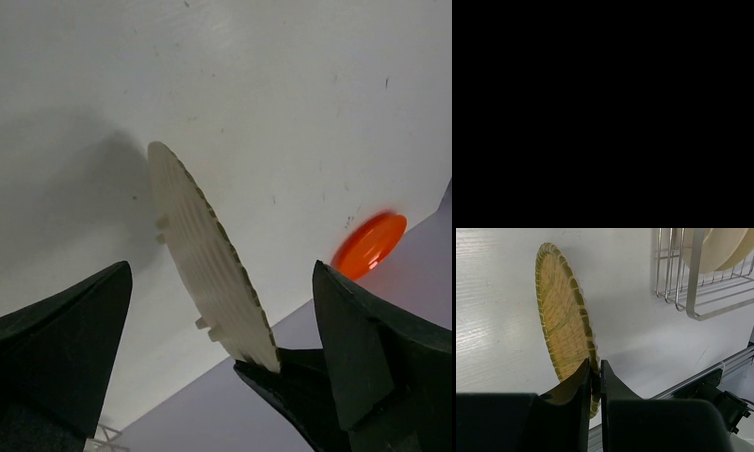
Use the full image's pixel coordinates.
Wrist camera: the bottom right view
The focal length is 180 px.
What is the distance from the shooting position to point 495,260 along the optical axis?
0.706 ft

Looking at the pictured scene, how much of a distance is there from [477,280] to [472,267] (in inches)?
0.59

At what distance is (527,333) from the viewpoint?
0.27 metres

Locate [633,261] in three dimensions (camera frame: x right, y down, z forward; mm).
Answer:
(49, -131, 298)

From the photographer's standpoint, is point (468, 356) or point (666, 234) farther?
point (666, 234)

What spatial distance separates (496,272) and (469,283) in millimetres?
33

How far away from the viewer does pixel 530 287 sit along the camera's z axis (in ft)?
0.80

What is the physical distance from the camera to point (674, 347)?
43.7 cm

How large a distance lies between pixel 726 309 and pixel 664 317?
119mm

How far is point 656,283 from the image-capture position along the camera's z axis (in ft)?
1.10

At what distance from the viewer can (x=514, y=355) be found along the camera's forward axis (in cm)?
27.1

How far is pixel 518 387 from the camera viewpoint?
294mm

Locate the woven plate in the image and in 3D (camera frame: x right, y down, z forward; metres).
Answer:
(563, 335), at (-0.044, -0.006, 0.198)

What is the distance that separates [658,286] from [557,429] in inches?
13.08

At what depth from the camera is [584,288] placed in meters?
0.28

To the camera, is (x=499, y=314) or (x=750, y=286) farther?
(x=750, y=286)

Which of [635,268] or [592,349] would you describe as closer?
[592,349]

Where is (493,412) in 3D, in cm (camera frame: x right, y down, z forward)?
(-1.9, 1.2, 3.1)
